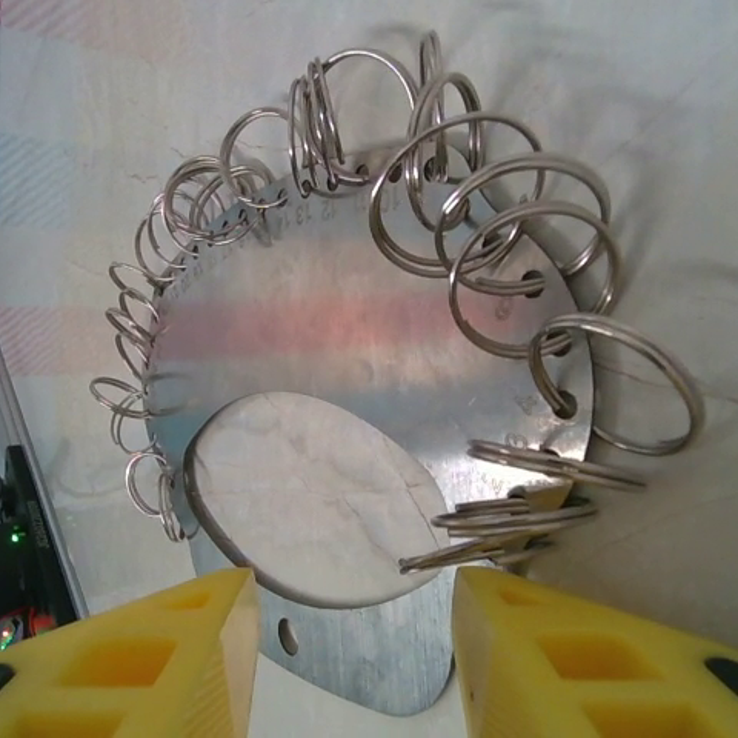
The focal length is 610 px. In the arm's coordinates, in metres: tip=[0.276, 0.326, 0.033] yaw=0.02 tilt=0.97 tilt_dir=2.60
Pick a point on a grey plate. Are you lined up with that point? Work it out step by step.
Grey plate: pixel (294, 308)
Spot straight below the gripper: (456, 566)
Offset right in the picture ≈ -0.049 m
Offset up in the picture ≈ 0.050 m
Picture right, in the arm's axes = (cos(yaw), sin(yaw)) = (cos(0.02), sin(0.02)) = (1.000, 0.020)
Picture up, in the arm's axes = (-sin(yaw), cos(yaw)) = (-0.020, 1.000)
Move = offset right × picture right + offset up × picture up = -0.049 × (1.000, 0.020) + 0.050 × (-0.020, 1.000) = (-0.050, 0.049) m
Goal = tip + move = (0.276, 0.326) + (-0.050, 0.049) = (0.226, 0.375) m
Distance to move = √((-0.050)² + 0.049²) = 0.070 m
Lined up (within 0.02 m)? 0.070 ≥ 0.02, so no
